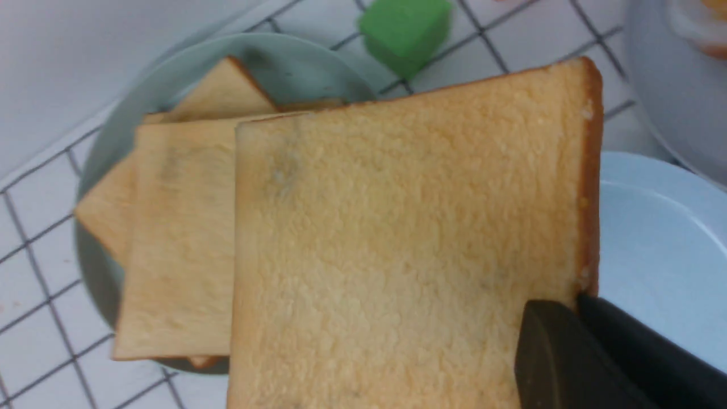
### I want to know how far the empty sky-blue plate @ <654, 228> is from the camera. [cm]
25.8

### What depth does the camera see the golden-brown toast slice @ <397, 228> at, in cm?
12.2

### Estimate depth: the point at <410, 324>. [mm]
118

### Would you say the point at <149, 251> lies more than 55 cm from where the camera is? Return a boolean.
false

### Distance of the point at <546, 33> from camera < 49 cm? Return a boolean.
true

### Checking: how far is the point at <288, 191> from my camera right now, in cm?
13.4

